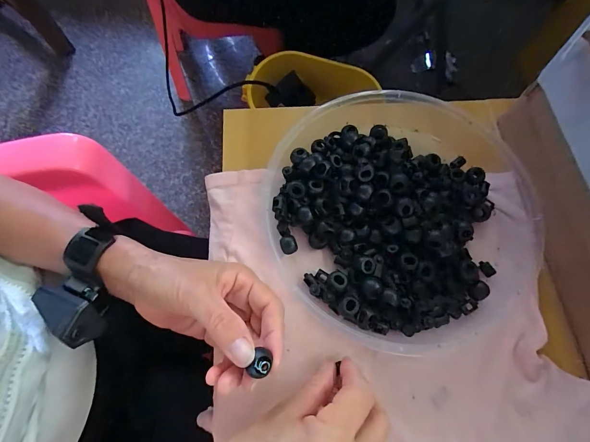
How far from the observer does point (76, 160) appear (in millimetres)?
397

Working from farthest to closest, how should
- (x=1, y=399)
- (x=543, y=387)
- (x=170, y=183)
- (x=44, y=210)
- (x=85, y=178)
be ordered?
(x=170, y=183), (x=85, y=178), (x=44, y=210), (x=543, y=387), (x=1, y=399)

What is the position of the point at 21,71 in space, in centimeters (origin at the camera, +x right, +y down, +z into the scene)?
(-85.7, -46.9, 95.5)

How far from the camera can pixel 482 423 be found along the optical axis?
9.31 inches

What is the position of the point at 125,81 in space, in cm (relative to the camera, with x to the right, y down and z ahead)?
(-54.0, -44.4, 97.0)

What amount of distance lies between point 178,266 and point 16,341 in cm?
12.9

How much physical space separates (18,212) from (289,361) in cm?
26.9

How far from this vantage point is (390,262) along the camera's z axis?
0.273 m

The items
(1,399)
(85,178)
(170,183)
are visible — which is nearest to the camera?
(1,399)

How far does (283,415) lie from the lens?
0.618ft

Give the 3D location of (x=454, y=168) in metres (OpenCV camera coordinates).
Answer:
(0.159, -0.052, 0.304)

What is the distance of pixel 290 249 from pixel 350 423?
137 millimetres

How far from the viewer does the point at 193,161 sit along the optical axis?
35.58 inches

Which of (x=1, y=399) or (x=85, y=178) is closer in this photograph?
(x=1, y=399)

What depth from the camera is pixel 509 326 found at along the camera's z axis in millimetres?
257

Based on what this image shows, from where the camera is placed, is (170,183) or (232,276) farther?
(170,183)

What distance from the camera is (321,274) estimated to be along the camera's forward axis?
0.271 metres

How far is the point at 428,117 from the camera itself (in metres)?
0.312

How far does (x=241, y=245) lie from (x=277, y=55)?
409 millimetres

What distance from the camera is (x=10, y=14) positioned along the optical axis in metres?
0.999

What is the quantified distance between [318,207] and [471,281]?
146 millimetres

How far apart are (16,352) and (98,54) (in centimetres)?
109.2
